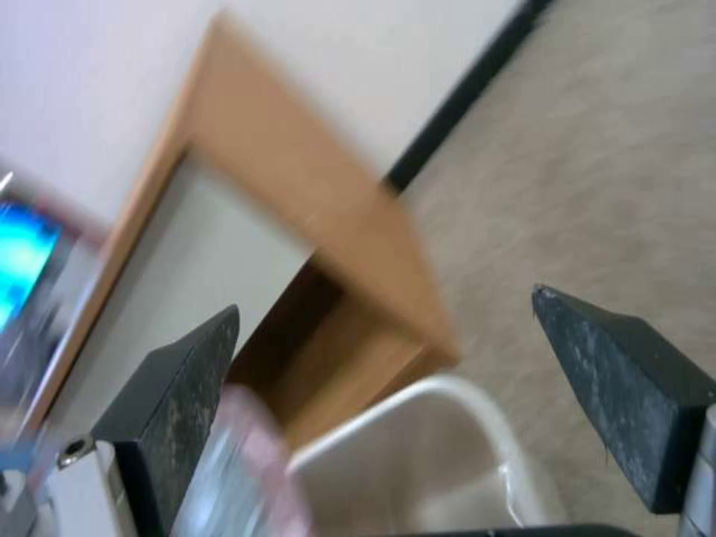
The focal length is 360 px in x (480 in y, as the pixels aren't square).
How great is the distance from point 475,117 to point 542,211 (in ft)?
0.793

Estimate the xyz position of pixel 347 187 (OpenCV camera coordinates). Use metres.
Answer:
(-0.021, -0.105, 0.625)

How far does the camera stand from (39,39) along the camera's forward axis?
0.544 meters

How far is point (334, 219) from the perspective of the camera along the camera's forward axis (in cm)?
50.7

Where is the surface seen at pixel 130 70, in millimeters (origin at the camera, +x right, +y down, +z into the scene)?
(-374, -242, 587)

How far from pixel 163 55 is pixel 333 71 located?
280mm

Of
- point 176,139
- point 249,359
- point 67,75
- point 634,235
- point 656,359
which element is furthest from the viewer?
point 249,359

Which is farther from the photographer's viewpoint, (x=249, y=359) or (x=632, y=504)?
(x=249, y=359)

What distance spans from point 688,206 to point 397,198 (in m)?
0.500

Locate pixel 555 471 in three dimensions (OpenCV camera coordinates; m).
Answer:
(0.225, 0.176, 0.420)

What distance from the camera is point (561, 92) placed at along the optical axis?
0.591m

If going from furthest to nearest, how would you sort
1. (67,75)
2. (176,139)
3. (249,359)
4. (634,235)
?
(249,359) > (67,75) > (634,235) > (176,139)

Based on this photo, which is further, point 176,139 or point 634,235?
point 634,235

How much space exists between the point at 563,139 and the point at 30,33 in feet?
2.665

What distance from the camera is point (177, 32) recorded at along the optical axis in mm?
576

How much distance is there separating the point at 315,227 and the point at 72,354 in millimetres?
278

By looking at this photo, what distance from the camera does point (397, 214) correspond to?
76.4cm

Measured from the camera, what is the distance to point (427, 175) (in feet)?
2.543

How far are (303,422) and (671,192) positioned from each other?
0.603 metres

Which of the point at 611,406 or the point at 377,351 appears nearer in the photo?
the point at 611,406

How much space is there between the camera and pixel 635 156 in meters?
0.467

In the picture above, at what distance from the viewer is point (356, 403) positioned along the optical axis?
1.943 feet

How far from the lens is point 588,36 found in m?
0.582
